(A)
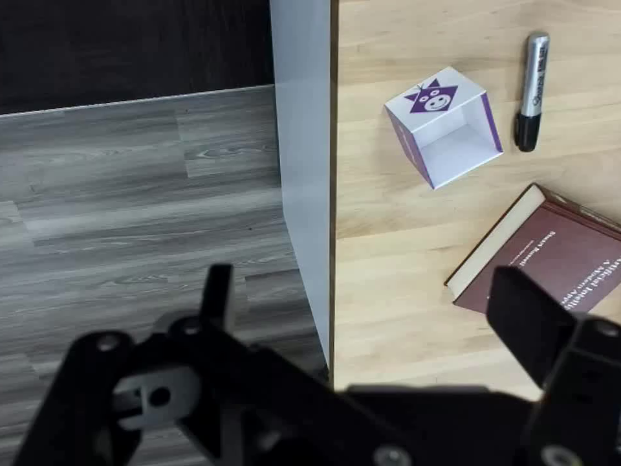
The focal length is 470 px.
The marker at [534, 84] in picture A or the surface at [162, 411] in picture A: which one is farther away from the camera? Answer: The marker at [534, 84] in picture A is more distant.
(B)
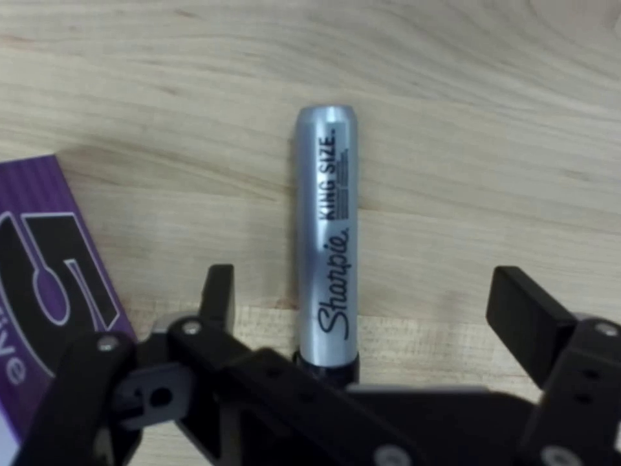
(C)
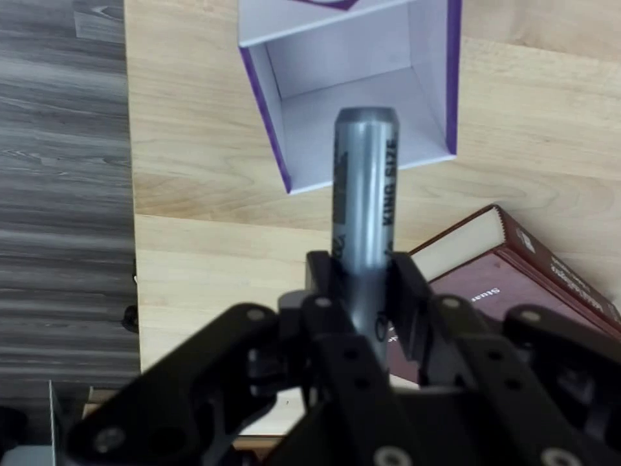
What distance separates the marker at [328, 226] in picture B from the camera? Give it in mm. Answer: 162 mm.
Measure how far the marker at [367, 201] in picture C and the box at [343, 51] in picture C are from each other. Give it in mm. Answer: About 146 mm, straight-line.
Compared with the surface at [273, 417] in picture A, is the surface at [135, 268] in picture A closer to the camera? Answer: no
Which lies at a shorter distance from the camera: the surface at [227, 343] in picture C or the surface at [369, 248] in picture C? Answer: The surface at [227, 343] in picture C is closer.
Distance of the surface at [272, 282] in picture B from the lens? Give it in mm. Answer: Somewhere near 182 mm.
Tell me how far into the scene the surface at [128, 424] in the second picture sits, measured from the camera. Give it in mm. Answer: Approximately 108 mm.
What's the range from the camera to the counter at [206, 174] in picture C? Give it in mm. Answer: About 324 mm.
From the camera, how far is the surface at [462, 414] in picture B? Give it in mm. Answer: Around 93 mm.
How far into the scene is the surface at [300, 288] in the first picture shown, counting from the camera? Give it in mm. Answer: Maybe 1934 mm.
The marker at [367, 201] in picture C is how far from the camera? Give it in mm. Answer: Maybe 150 mm.
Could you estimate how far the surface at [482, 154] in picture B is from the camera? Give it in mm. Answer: Somewhere near 182 mm.
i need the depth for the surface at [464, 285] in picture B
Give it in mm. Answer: Maybe 194 mm.
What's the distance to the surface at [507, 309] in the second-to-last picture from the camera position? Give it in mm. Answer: I'd estimate 155 mm.
